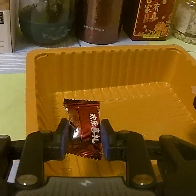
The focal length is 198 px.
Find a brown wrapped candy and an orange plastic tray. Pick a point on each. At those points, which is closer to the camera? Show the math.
Brown wrapped candy: at (84, 127), depth ≈ 15.0 cm
Orange plastic tray: at (183, 67), depth ≈ 31.1 cm
Depths: 15.0 < 31.1
Answer: brown wrapped candy
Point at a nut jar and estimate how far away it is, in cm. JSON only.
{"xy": [191, 19], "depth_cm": 46.4}
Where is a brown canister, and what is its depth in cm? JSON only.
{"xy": [103, 1], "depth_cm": 38.9}
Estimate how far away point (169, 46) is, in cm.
32.8
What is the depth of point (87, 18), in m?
0.41
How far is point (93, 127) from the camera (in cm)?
15.0
